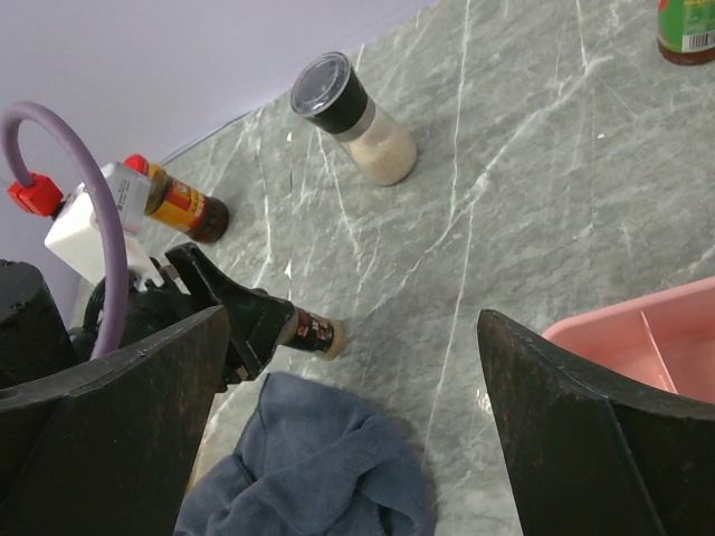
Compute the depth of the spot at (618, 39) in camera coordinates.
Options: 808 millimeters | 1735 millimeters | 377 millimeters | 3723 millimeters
377 millimeters
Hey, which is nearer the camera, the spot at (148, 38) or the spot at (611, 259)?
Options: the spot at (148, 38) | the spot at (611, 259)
the spot at (611, 259)
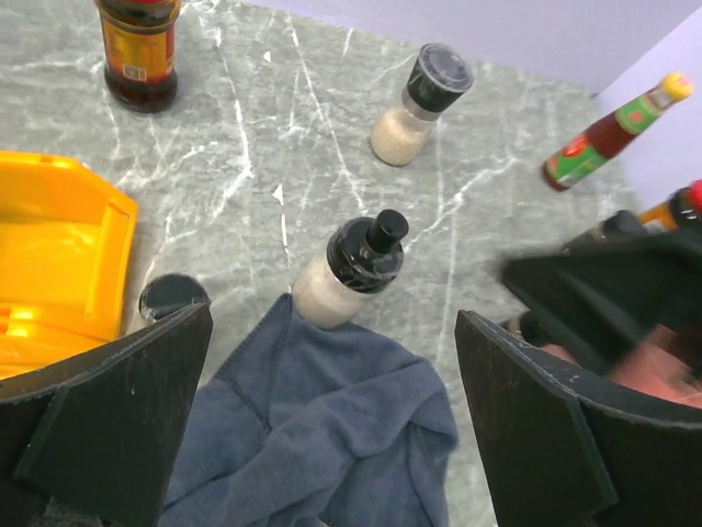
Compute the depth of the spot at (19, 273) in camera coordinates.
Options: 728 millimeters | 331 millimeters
331 millimeters
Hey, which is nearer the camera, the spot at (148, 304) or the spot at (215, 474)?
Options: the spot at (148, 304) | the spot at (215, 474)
the spot at (148, 304)
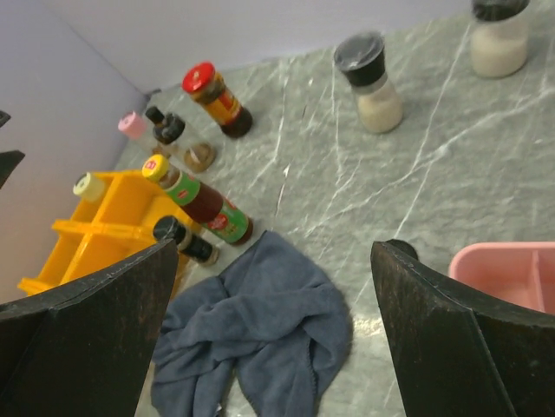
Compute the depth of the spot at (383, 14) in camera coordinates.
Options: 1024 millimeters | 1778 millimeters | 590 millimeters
590 millimeters
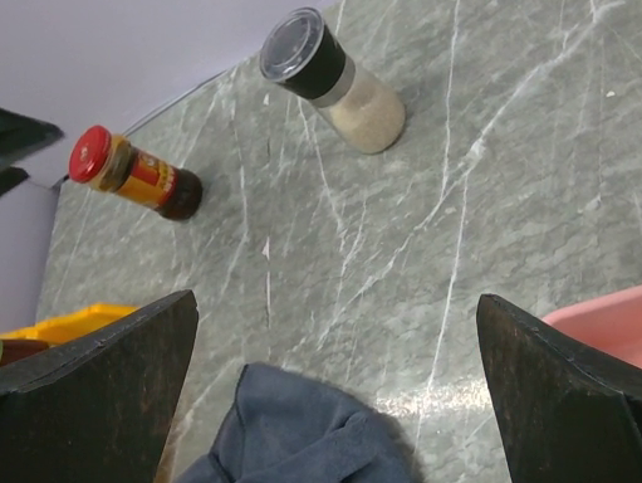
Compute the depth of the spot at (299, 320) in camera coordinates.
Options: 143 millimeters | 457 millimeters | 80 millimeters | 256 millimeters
457 millimeters
